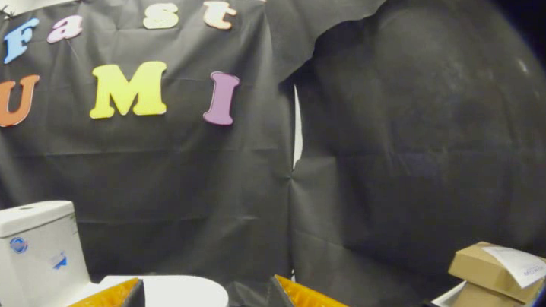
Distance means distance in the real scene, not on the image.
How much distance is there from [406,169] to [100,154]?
120.8 centimetres

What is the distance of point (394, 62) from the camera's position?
0.573m

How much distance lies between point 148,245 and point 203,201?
395 mm

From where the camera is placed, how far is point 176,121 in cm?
109.6

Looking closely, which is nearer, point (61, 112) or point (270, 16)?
point (61, 112)

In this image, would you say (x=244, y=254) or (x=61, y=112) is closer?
(x=61, y=112)

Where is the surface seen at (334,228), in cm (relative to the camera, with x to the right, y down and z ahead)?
(23.8, 30.2, 84.7)

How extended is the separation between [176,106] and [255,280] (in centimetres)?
111.6

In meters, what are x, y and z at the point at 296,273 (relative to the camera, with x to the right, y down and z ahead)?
(0.127, 0.571, 0.929)

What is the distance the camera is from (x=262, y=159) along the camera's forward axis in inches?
47.79

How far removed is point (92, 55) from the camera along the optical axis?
89.5cm

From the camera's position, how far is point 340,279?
0.720m

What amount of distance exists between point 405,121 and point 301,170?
0.591 meters

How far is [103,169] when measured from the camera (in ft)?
3.121

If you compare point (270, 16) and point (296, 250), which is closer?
point (296, 250)

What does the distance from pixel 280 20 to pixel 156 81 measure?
743 mm

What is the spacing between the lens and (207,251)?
1164mm

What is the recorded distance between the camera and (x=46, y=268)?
0.337m

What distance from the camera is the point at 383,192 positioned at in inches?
25.30

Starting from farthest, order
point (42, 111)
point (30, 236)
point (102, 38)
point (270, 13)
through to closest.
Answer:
1. point (270, 13)
2. point (102, 38)
3. point (42, 111)
4. point (30, 236)

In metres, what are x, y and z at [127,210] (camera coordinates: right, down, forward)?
(-0.699, 0.307, 1.007)

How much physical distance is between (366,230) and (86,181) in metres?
1.205

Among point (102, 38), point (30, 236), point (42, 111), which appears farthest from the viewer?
point (102, 38)
